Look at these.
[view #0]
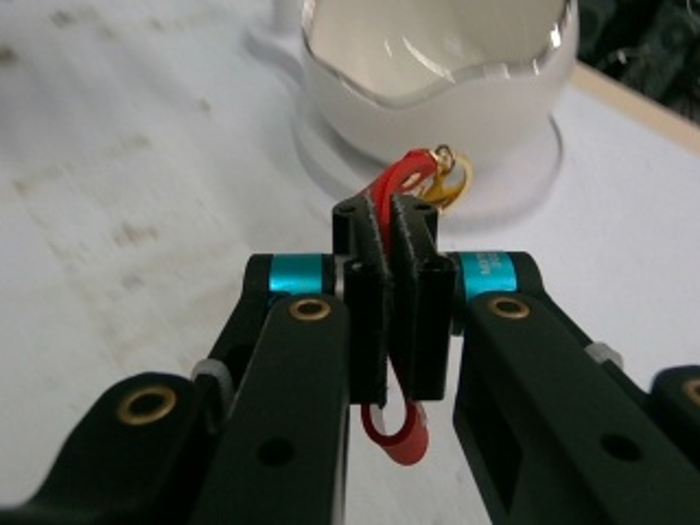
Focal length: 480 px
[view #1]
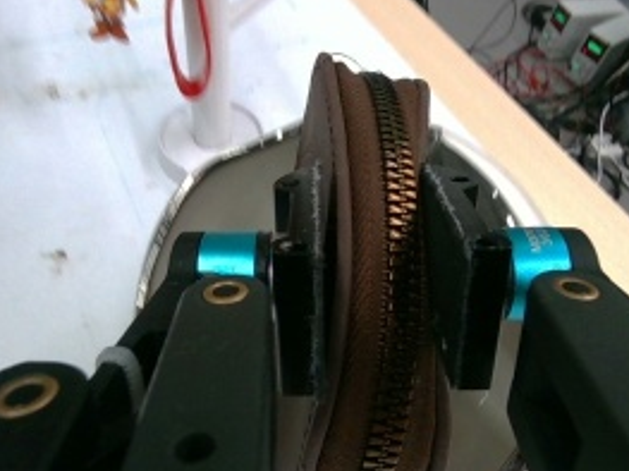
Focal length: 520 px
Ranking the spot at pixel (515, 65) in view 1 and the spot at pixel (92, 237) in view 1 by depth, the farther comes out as the spot at pixel (515, 65) in view 1.
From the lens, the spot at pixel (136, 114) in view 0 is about 29.9 centimeters away.
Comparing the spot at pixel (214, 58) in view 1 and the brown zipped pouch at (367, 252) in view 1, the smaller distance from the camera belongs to the brown zipped pouch at (367, 252) in view 1.
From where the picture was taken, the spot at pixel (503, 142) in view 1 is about 33.4 centimeters away.
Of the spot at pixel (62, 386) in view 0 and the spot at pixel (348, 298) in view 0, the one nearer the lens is the spot at pixel (348, 298) in view 0.
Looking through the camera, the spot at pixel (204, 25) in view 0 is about 38.0 centimeters away.
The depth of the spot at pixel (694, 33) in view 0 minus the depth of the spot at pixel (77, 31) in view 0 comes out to 93.9 centimeters.
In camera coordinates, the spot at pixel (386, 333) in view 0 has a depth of 9.2 centimeters.
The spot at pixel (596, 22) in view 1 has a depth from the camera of 147.4 centimeters.
